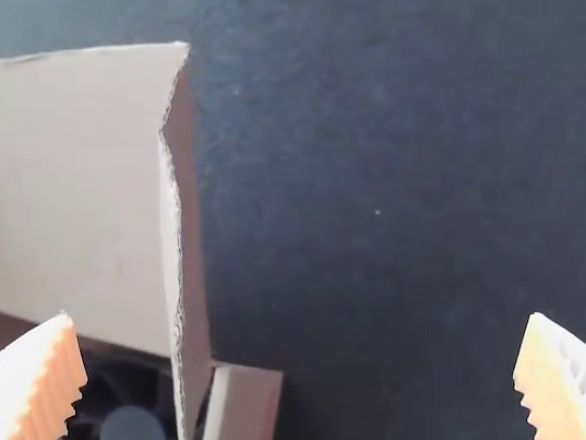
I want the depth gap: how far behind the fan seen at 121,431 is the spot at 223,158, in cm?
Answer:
7.6
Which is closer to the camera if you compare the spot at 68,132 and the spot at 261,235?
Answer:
spot at 68,132
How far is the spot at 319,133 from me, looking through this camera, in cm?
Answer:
35.5
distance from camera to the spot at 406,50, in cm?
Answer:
35.9
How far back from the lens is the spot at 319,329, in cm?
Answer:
32.0
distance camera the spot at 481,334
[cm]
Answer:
29.8
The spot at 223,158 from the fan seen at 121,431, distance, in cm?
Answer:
17.4
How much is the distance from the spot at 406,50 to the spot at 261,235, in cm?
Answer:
14.7
